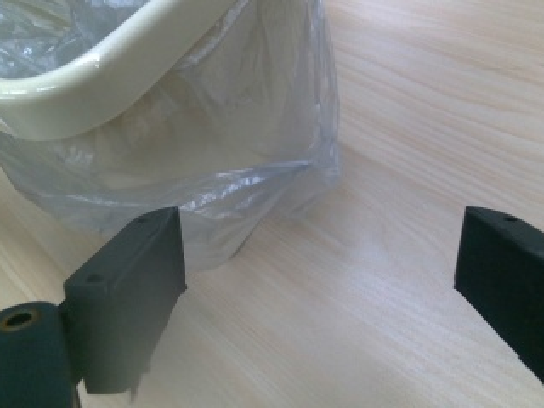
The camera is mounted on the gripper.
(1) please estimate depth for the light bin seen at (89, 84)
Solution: 10.3 centimeters
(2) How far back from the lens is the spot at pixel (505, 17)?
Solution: 28.3 centimeters
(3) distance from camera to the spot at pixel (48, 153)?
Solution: 12.1 centimeters
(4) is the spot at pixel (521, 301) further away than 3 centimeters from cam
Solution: yes
